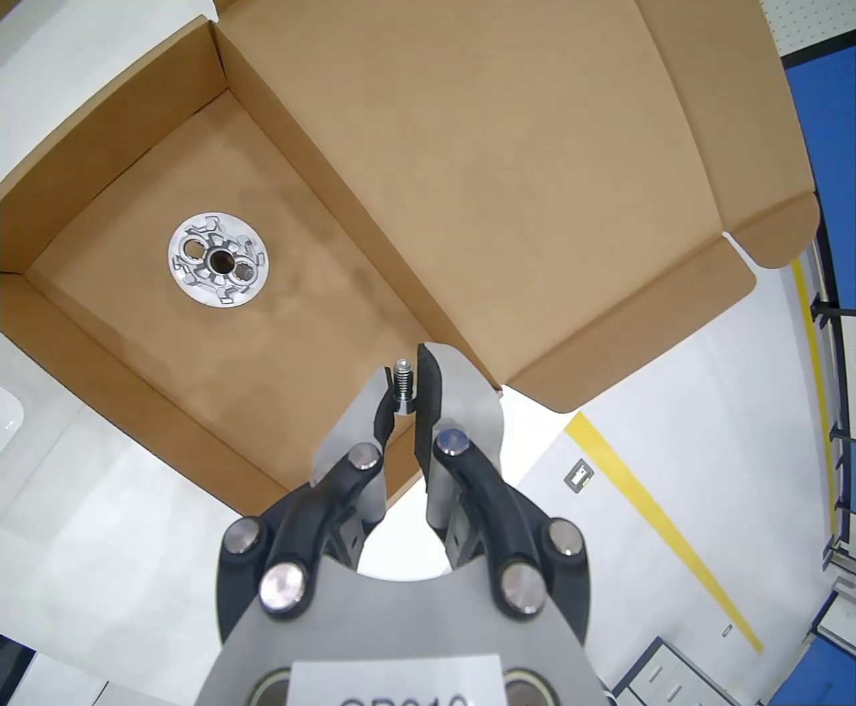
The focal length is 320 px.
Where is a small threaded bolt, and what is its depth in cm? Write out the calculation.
Pixel: (402, 385)
Opposite edges: (402, 359), (405, 415)
Size in the image = sqrt((405 - 402)**2 + (415 - 359)**2) = 56 px
Physical size ~ 2.0 cm
Depth = focal length * physical size / size in the image = 320 * 2.0 / 56 = 11.4 cm
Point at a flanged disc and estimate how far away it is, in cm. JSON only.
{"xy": [218, 260], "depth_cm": 19.9}
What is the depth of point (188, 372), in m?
0.251
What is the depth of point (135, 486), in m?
0.253
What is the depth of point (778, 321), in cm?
141.3
